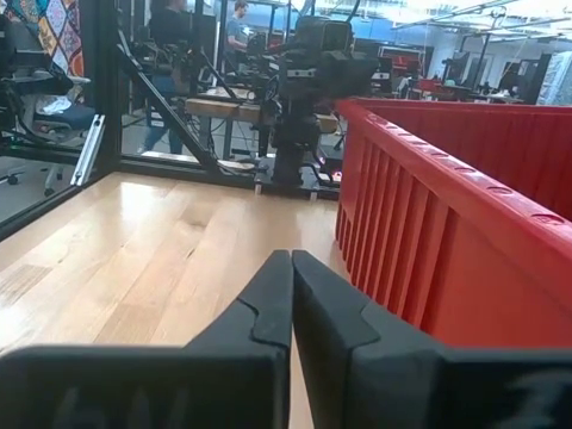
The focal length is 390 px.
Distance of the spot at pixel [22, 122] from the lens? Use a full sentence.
The spot at pixel [22, 122] has a depth from the camera of 30.3 in.
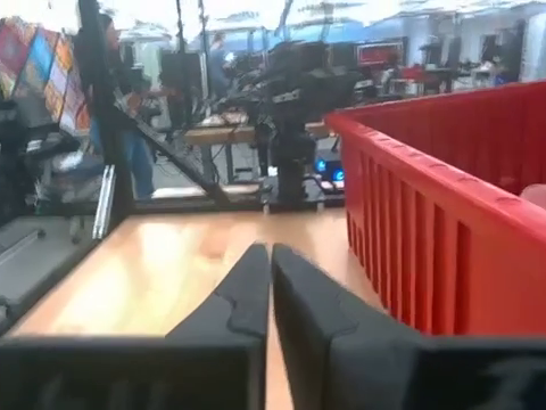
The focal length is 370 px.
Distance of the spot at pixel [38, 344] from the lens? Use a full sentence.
The spot at pixel [38, 344] has a depth from the camera of 1.3 in.
